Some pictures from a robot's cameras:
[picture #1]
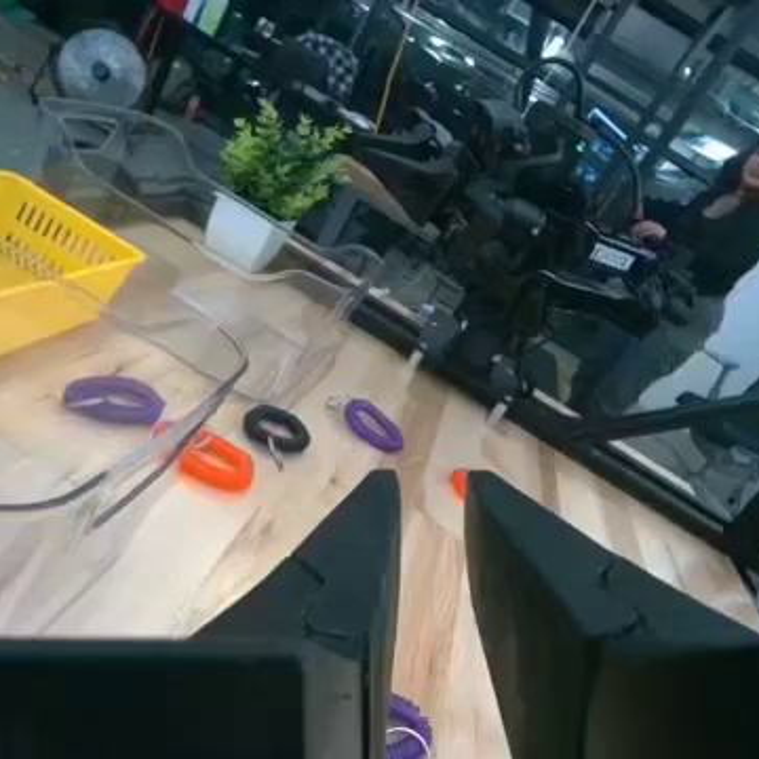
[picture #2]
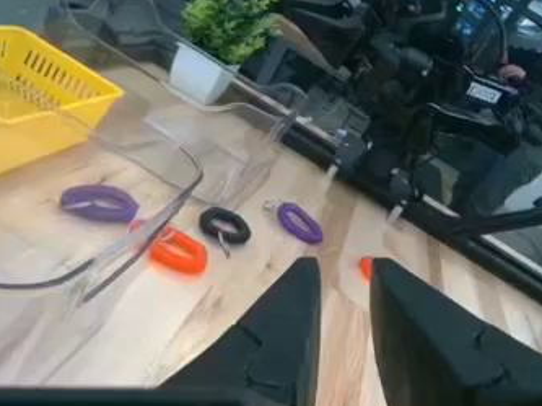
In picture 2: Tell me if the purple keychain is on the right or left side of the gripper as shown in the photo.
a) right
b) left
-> b)
